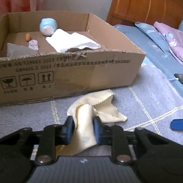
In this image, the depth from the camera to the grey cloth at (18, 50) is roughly 207 mm.
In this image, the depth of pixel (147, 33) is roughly 964 mm.
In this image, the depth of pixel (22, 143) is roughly 71 mm.
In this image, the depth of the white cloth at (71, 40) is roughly 276 mm.
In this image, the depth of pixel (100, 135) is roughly 101 mm.
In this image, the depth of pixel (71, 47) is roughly 259 mm.
